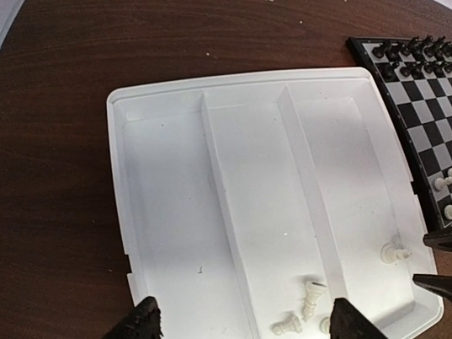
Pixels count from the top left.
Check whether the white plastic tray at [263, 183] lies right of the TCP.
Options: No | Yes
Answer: Yes
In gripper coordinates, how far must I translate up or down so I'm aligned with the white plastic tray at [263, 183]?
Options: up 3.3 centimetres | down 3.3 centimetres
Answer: down 3.3 centimetres
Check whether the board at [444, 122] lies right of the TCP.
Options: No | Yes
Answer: Yes
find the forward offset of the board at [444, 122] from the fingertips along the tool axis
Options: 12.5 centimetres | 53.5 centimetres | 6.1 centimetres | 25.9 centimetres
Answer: 25.9 centimetres
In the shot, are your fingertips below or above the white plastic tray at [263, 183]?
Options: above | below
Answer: below
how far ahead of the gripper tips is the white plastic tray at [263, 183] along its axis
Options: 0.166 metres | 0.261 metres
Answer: 0.166 metres
